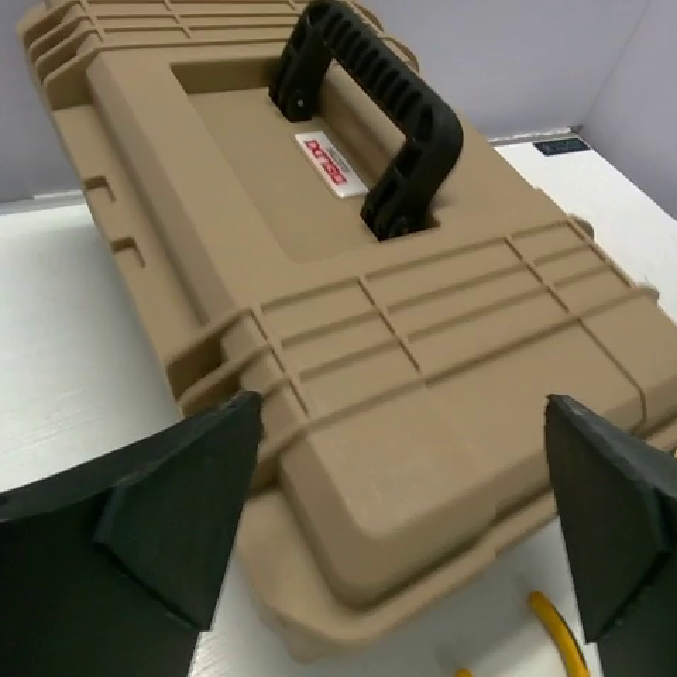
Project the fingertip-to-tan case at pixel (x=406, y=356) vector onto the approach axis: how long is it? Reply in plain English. Roughly 0.052m ahead of the tips.
